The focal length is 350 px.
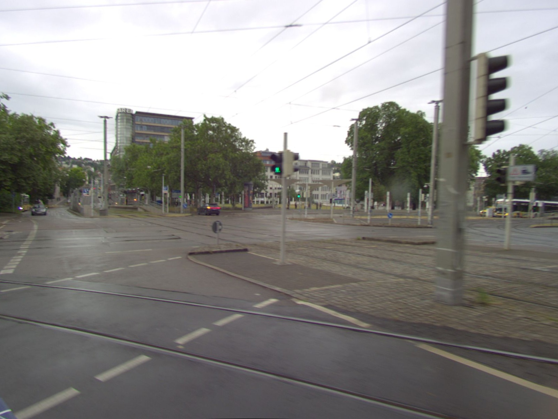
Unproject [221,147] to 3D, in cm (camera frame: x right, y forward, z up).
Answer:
(-875, 5269, 915)

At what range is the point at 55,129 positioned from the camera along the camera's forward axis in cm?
5334

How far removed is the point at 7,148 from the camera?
34757 mm

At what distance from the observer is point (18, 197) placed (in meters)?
49.2

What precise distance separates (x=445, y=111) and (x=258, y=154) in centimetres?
4963

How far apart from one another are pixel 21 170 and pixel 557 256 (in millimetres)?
47261

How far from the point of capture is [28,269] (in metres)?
7.91

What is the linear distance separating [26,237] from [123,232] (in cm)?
474

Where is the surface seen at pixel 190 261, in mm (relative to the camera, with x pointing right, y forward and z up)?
(-2377, 9185, -1349)

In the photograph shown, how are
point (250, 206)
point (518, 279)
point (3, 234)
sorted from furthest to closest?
1. point (250, 206)
2. point (3, 234)
3. point (518, 279)

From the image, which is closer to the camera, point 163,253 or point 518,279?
point 518,279

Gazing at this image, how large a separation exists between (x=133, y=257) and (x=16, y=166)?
3894 cm

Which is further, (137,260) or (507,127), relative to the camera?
(137,260)

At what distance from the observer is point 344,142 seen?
7942 centimetres

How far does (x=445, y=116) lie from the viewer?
518 cm

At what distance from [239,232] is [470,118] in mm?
15954

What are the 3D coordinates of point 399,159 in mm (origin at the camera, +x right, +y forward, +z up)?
(24133, 72588, 9857)

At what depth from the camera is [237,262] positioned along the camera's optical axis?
8959 mm

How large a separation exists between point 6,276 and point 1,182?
37.7 m

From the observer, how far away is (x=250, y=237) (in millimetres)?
16917

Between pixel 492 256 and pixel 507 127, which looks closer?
pixel 507 127

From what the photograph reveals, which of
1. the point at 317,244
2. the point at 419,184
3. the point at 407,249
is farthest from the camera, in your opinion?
the point at 419,184

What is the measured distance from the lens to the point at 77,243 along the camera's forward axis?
13.8 metres
